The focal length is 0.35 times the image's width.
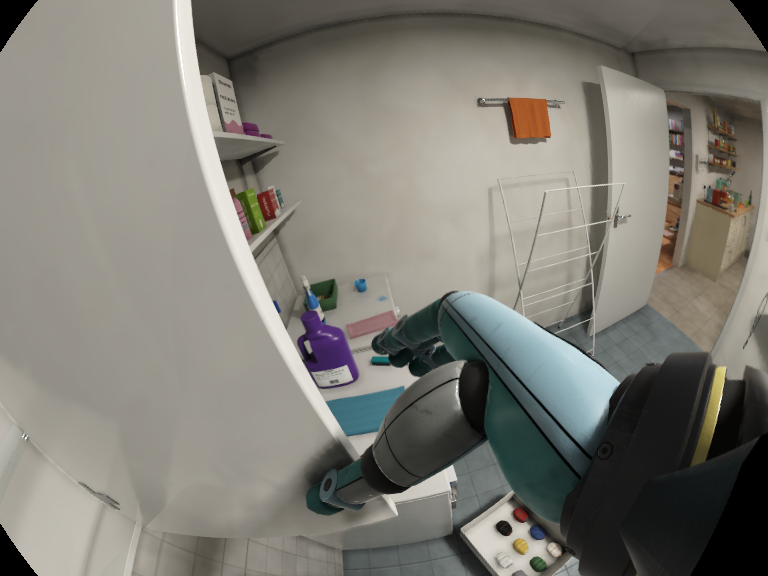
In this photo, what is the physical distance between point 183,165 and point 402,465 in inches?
4.75

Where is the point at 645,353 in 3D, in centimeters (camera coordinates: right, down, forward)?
(206.8, 51.8, 138.9)

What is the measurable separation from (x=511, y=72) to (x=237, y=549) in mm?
2372

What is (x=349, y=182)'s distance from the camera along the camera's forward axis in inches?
54.00

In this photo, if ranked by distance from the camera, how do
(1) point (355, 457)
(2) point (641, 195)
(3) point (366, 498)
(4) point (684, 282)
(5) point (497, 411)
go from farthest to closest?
1. (4) point (684, 282)
2. (2) point (641, 195)
3. (1) point (355, 457)
4. (3) point (366, 498)
5. (5) point (497, 411)

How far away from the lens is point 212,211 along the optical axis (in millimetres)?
63

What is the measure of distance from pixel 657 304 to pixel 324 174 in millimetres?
3176

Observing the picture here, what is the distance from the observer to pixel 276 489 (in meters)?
0.13

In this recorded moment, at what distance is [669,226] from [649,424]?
16.588 feet

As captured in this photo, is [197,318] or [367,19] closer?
[197,318]

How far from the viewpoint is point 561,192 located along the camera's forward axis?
149.8 cm

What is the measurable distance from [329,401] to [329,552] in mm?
846

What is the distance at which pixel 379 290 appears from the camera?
1436 millimetres

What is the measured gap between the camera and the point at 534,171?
142.2 centimetres

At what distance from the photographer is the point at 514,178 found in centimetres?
143.8

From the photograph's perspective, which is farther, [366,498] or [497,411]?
[366,498]

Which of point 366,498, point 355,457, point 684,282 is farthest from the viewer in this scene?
point 684,282

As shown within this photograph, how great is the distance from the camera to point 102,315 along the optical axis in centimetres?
6.2

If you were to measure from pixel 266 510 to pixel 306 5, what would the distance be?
152.7cm

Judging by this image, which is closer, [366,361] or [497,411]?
[497,411]

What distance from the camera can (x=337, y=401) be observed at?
827 millimetres

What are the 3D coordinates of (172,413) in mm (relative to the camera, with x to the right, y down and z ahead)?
(-96, 57, 87)

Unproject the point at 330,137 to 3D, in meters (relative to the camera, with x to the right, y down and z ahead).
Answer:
(-0.278, -0.783, 1.246)
